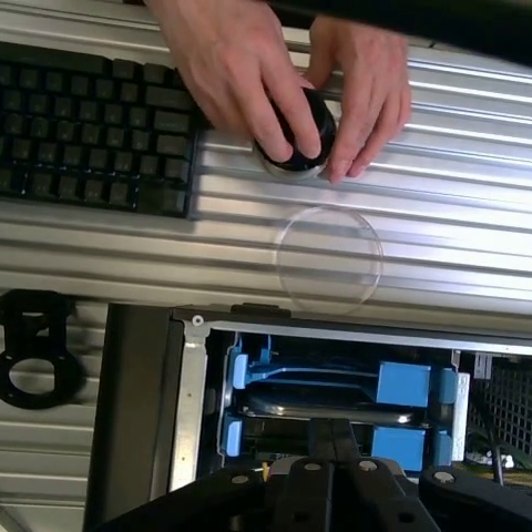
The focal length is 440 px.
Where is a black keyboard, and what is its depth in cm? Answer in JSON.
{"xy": [57, 126], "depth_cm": 33.7}
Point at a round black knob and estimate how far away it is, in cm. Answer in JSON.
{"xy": [300, 166], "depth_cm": 36.3}
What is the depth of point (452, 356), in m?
0.224
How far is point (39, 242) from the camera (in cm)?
36.1
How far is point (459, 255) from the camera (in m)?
0.397
